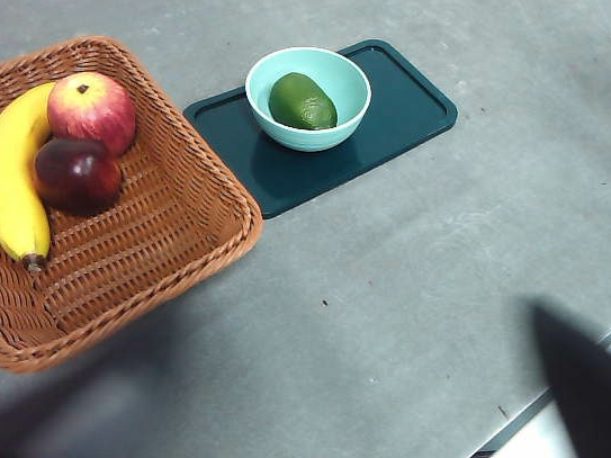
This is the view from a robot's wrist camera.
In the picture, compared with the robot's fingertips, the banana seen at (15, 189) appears higher.
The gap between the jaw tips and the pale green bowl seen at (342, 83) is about 17 inches.
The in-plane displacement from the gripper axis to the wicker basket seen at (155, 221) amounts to 7 inches to the left and 4 inches down.
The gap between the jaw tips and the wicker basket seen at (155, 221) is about 14 inches.
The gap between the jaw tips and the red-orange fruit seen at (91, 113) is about 15 inches.
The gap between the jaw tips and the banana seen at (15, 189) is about 15 inches.
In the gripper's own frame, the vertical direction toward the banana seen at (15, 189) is down.
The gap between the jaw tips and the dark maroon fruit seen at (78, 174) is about 14 inches.
